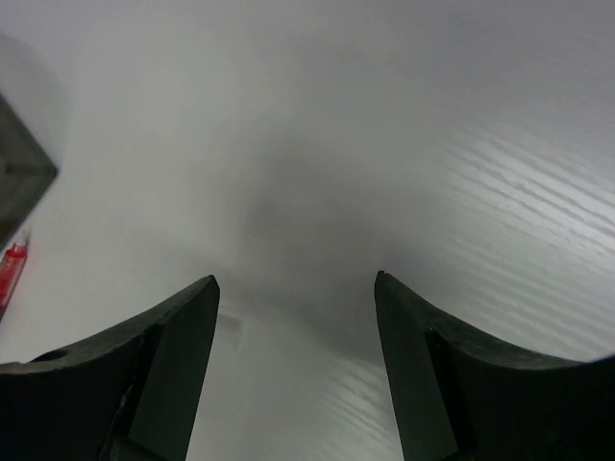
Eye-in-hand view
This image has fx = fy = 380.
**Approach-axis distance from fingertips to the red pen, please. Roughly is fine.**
4cm.

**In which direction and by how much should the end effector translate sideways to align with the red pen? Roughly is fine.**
16cm left, roughly.

